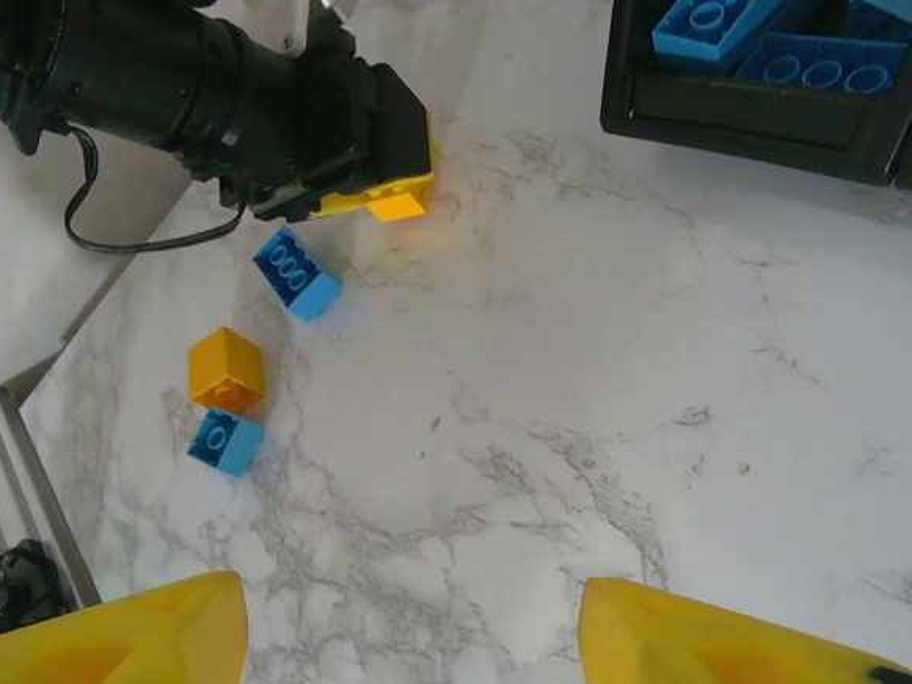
[INFO] offset from gripper axis to the blue brick at (x=865, y=66) (cm; positive means right and up): (+17.3, +7.9)
[INFO] distance, fingertips to the yellow lego at (x=226, y=363) (cm): 28.6
[INFO] the blue brick at (x=865, y=66) camera depth (cm): 23.6
[INFO] the blue lego at (x=306, y=289) observed depth (cm): 35.8
[INFO] the blue lego at (x=306, y=289) sideways correction (cm; count right as positive): -6.3
